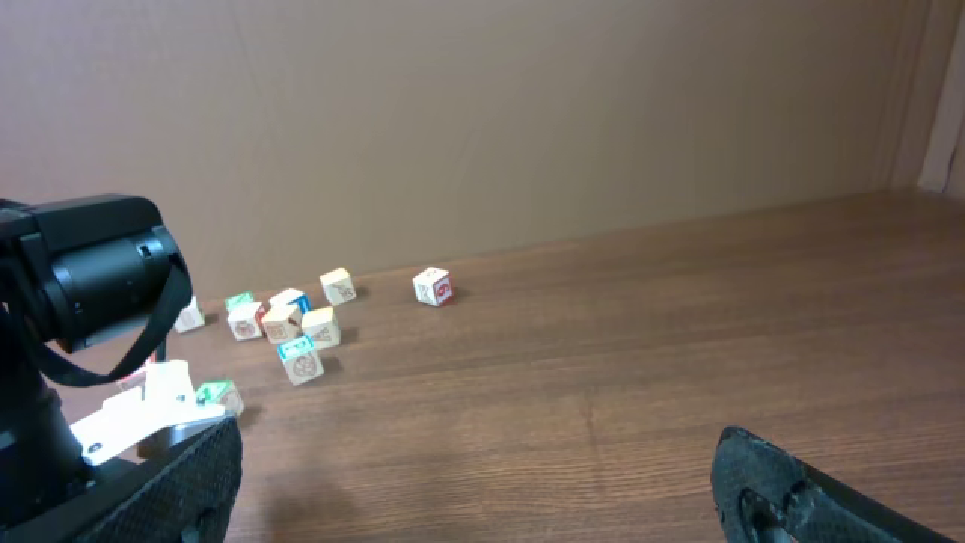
Edge to edge, how wide is the cube @ (433, 284) (mm)? A rough figure will do. Tell me briefly.
Measured across, the cube @ (433, 284) comes to 40 mm.

